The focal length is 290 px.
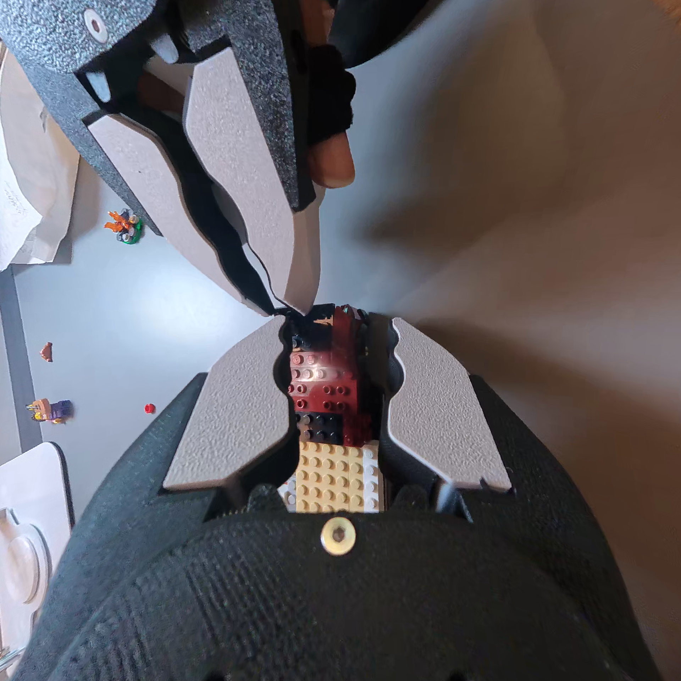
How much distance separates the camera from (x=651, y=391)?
11.9 cm

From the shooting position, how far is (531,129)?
141 mm

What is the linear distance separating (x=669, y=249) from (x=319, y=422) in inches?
6.69

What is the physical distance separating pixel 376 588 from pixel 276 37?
0.370ft

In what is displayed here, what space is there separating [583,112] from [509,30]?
2.40 inches

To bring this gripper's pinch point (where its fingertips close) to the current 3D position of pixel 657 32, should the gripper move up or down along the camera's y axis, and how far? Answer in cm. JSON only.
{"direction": "up", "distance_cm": 12.4}

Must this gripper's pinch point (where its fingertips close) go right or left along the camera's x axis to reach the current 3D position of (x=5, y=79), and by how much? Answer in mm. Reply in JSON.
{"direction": "left", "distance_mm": 313}

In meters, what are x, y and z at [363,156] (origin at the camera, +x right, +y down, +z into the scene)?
(0.014, -0.113, 0.176)

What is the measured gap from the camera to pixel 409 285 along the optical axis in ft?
0.529

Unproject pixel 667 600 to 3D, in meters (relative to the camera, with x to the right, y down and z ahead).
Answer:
(0.130, 0.103, 0.113)

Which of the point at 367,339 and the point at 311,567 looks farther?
the point at 367,339

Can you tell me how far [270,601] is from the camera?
43 mm

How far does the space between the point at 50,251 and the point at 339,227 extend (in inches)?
12.82

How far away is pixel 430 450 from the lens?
6.9cm

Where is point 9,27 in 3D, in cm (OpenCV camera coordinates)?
(-9.2, -8.7, 7.9)

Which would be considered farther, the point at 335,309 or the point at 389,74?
the point at 389,74

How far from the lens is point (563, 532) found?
0.054 m

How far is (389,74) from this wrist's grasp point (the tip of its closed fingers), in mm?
157

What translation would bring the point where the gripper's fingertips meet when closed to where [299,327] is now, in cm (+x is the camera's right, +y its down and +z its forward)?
(-2.1, 0.2, 0.4)

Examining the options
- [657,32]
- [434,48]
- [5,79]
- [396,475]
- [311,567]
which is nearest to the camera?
[311,567]

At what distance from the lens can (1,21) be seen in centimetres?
7.9

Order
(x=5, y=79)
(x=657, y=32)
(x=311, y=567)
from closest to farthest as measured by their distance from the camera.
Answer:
(x=311, y=567)
(x=657, y=32)
(x=5, y=79)

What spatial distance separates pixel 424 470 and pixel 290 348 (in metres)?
0.075

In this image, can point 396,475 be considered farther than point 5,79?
No

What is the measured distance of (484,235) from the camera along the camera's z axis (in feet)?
0.483

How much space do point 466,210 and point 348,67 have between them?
0.415 ft

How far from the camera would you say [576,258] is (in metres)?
0.131
